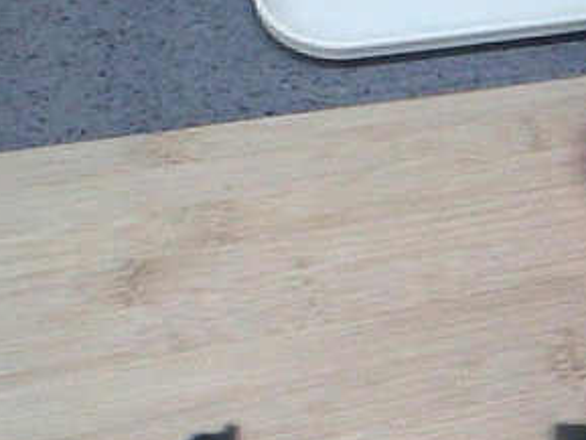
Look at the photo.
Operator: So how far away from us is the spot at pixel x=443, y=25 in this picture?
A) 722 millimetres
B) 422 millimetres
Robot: B
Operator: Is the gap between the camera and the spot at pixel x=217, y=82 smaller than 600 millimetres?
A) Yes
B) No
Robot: A
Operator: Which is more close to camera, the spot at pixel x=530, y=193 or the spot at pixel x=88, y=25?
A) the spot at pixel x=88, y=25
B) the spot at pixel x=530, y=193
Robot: B
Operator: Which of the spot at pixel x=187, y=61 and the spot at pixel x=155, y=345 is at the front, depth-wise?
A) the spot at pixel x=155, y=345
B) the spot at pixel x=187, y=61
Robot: A
